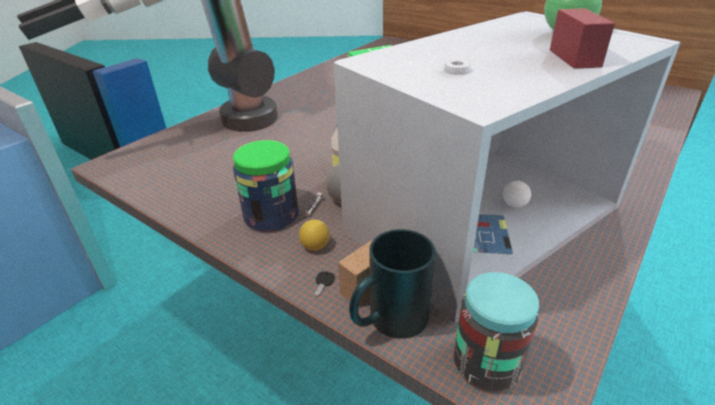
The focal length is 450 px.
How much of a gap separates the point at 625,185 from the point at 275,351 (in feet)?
3.241

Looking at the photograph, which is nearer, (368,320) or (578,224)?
(368,320)

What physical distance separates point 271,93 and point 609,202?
0.785 m

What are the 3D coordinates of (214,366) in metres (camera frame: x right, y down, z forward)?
(-0.395, 0.453, 1.251)

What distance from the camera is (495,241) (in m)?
0.622

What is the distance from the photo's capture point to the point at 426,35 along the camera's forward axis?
1.427 m

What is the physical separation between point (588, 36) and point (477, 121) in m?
0.189

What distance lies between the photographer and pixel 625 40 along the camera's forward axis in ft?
1.876

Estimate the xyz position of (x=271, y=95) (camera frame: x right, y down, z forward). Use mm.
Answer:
(-210, -262, 1111)

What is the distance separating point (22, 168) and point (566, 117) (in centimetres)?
130.9

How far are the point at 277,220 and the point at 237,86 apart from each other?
365 mm

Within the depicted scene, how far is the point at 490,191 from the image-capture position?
722 mm

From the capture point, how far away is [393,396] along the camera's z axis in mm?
1164

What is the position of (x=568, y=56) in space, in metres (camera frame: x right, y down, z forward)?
(0.233, -0.160, 0.499)

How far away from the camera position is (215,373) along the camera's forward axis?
1.234 metres

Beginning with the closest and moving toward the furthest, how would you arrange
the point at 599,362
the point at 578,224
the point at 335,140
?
the point at 599,362, the point at 578,224, the point at 335,140

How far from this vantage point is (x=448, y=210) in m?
0.459

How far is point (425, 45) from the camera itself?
574 millimetres

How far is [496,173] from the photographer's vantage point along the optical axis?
767 mm

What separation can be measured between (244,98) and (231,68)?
0.230 feet

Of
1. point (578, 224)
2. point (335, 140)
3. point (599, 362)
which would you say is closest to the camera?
point (599, 362)

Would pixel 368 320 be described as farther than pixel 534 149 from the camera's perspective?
No
